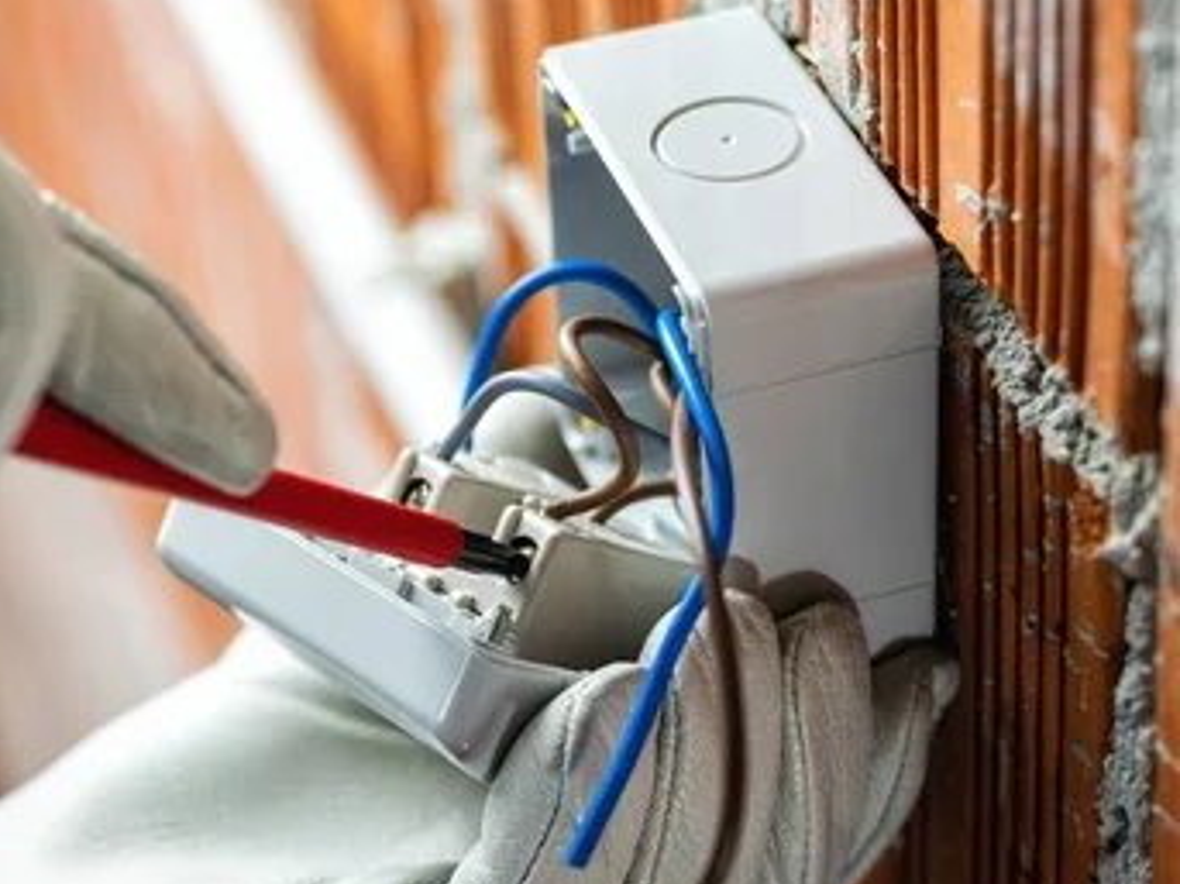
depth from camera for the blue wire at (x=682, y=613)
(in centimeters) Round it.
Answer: 57 centimeters
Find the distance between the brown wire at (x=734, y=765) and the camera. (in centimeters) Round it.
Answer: 57 centimeters
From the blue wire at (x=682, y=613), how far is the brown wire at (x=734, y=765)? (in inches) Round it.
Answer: 1 inch
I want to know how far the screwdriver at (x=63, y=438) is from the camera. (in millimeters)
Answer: 552 millimeters
